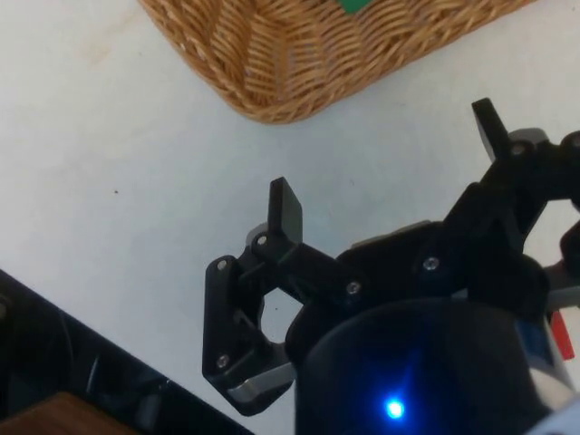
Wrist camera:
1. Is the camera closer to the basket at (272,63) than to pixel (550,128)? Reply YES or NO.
YES
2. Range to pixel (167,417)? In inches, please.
68 inches
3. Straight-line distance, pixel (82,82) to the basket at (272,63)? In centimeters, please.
14 centimeters
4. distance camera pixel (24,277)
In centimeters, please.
53 centimeters
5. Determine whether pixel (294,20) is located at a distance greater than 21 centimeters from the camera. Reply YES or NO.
YES
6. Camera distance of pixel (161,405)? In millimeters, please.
1741 millimeters
